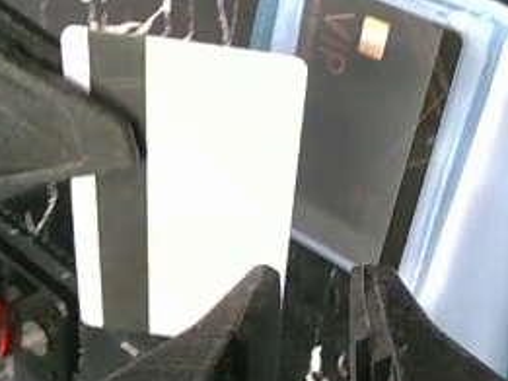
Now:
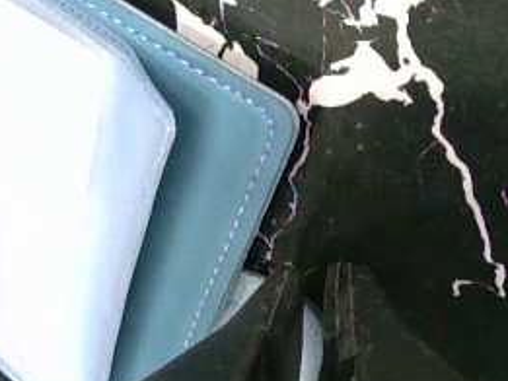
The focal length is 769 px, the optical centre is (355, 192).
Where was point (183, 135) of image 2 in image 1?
out of view
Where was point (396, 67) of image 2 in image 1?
out of view
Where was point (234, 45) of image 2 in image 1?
out of view
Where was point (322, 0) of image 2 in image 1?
out of view
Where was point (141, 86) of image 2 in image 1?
out of view
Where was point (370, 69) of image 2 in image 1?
out of view
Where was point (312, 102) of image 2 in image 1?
out of view
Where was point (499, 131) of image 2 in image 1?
out of view
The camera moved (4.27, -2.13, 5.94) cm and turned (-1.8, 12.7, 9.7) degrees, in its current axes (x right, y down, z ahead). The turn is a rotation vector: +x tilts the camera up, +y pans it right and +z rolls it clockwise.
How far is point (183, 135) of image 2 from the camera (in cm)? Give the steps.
In image 1: out of view, so can't triangulate
Depth ~ 14.4 cm
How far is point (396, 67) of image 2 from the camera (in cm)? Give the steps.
In image 1: out of view, so can't triangulate
Depth ~ 13.1 cm
